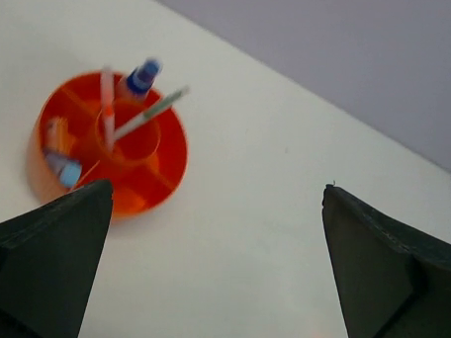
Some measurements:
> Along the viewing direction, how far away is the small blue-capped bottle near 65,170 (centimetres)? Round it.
34
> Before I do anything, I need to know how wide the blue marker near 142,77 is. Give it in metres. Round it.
0.02
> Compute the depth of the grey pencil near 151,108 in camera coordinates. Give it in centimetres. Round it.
36
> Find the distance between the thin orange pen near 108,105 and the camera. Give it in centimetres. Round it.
34
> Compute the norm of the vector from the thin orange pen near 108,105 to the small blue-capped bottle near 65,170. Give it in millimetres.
69
